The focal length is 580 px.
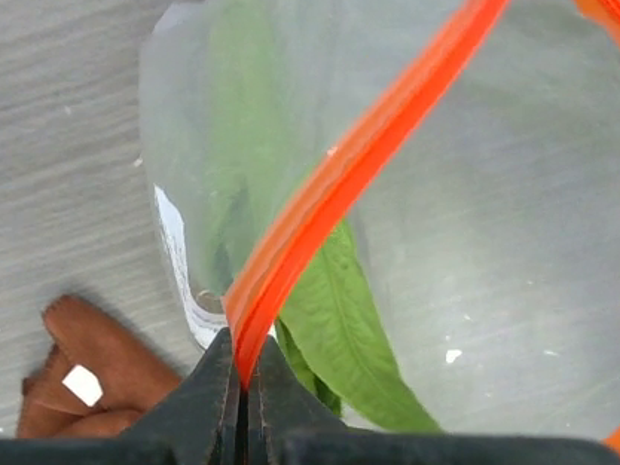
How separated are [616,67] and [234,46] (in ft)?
0.765

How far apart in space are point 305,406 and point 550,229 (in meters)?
0.334

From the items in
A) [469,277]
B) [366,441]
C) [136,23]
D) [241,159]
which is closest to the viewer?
[366,441]

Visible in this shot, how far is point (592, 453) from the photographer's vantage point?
3.6cm

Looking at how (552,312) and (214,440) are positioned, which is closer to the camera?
(214,440)

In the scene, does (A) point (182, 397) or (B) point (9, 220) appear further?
(B) point (9, 220)

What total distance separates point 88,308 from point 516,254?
279 mm

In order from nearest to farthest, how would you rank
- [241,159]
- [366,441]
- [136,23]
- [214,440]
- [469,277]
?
[366,441]
[214,440]
[241,159]
[136,23]
[469,277]

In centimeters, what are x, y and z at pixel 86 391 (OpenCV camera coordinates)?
(-14.4, 10.3, 35.9)

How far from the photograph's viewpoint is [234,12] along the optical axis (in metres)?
0.355

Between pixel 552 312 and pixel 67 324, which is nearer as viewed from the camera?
pixel 67 324

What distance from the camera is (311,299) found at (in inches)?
9.66

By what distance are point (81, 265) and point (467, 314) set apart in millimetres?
257

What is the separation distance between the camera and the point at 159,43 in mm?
365

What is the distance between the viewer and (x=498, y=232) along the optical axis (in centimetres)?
38.7

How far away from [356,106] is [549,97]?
12.1 cm

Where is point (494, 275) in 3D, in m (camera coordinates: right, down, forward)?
(0.118, 0.028, 0.390)

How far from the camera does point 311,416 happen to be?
0.088 metres

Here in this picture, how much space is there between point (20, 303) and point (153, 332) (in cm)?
9.3

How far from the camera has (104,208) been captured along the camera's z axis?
14.64 inches

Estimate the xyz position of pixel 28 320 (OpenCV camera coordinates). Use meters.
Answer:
(-0.190, 0.059, 0.375)

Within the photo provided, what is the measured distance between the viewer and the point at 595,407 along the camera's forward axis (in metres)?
0.401

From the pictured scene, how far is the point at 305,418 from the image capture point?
88mm
